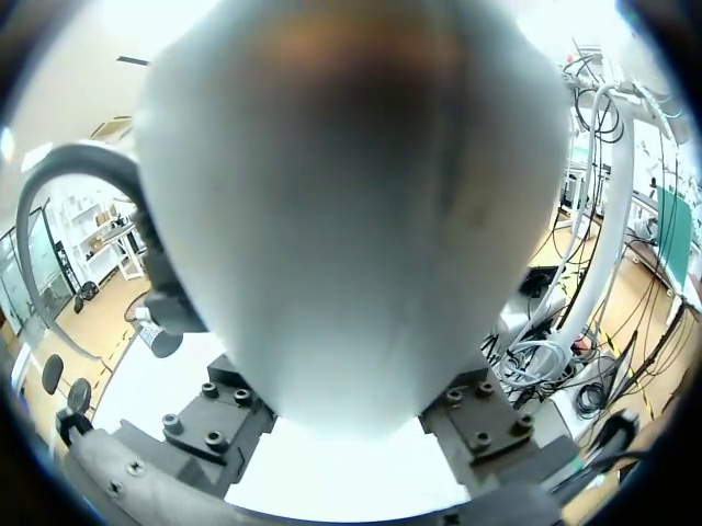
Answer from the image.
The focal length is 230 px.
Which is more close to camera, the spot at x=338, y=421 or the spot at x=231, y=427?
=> spot at x=231, y=427
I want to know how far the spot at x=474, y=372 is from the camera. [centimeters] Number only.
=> 6.5
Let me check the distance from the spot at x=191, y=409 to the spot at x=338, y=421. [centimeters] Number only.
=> 5.1
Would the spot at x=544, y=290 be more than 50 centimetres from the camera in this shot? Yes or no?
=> Yes.
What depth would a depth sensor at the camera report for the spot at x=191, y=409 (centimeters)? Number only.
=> 4.9
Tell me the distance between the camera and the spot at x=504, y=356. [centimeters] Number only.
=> 68.6
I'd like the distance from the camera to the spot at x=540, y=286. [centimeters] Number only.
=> 81.2
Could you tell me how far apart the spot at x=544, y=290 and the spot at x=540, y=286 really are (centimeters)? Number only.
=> 4.4
